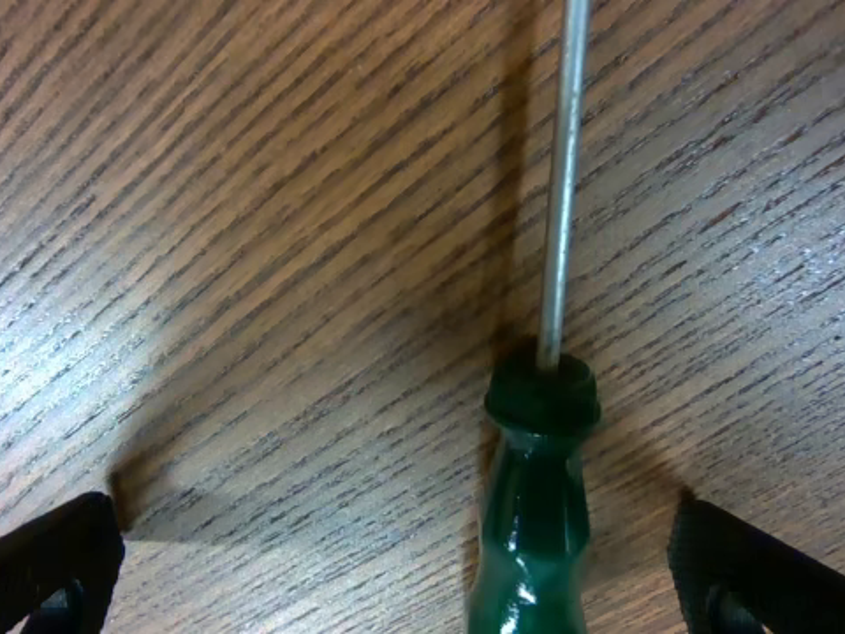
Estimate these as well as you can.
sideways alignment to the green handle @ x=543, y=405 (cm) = 2.0 right
